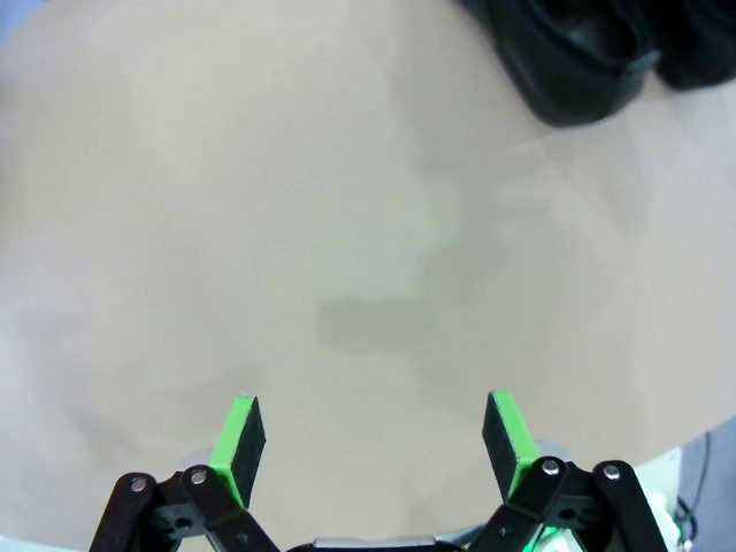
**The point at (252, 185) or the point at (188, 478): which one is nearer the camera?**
The point at (188, 478)

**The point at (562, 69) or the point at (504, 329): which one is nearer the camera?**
The point at (562, 69)

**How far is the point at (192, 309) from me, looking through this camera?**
Around 28.8 centimeters

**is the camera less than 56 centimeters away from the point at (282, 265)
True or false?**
True

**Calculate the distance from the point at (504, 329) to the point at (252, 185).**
Around 19.9 centimeters

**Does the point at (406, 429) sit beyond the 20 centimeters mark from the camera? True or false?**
True

